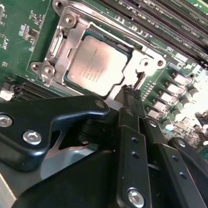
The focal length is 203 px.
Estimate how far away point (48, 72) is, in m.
0.175
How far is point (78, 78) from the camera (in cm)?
17.5
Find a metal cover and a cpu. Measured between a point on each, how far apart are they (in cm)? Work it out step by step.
Metal cover: pixel (72, 39), depth ≈ 15.9 cm
Cpu: pixel (97, 67), depth ≈ 17.0 cm
Offset in the image plane ≈ 2.7 cm
Depth offset = 17.0 - 15.9 = 1.1 cm
Straight-line distance = √(offset in the image plane² + depth offset²) = √(2.7² + 1.1²) = 2.9 cm
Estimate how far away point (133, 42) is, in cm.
16.6
